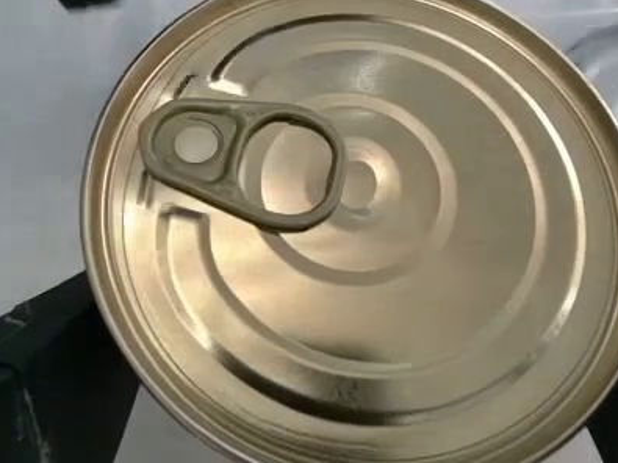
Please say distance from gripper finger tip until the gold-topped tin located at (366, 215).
around 1.0 inches
